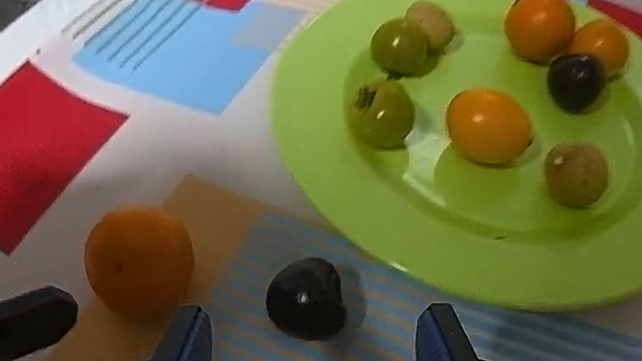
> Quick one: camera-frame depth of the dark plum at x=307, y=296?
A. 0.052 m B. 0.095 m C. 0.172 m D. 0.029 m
C. 0.172 m
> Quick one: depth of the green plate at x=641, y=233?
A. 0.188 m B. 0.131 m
A. 0.188 m
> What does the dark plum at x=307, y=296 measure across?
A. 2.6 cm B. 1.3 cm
A. 2.6 cm
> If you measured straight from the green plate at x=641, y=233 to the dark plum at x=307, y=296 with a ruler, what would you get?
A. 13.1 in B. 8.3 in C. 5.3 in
C. 5.3 in
